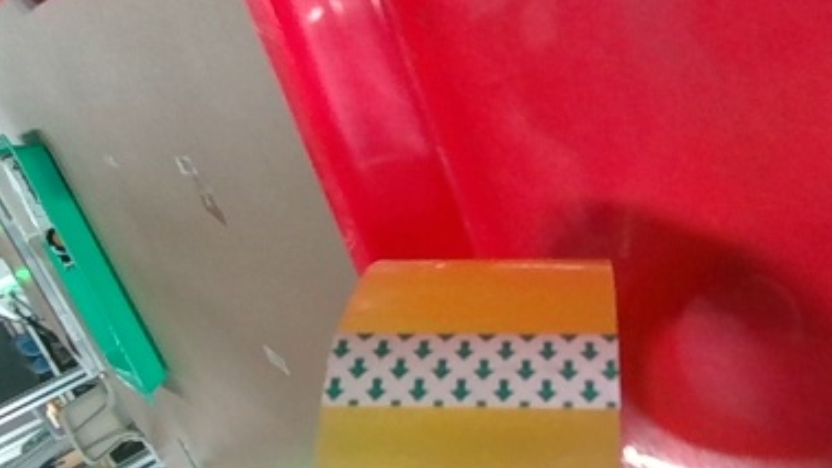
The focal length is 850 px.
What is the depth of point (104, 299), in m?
0.946
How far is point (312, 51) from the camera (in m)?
0.230
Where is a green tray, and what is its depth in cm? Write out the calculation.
Pixel: (84, 271)
Edge pixels: (15, 144), (152, 394)
Size in pixels = sqrt((152 - 15)^2 + (394 - 144)^2) = 285 px
Real size ≈ 31.0 cm
Depth = focal length * real size / size in pixels = 850 * 31.0 / 285 = 92.5 cm
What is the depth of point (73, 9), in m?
0.512
